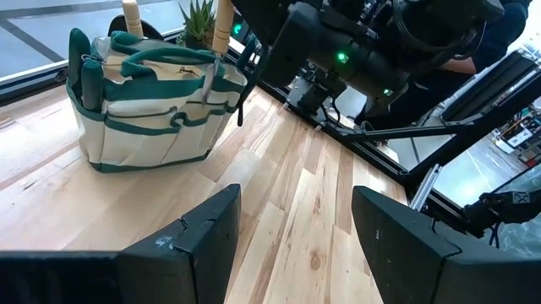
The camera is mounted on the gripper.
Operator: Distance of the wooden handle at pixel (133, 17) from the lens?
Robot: 12.8 in.
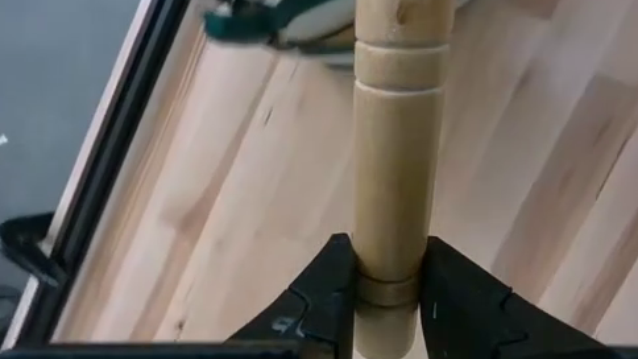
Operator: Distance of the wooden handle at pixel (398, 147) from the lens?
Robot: 3.1 in.
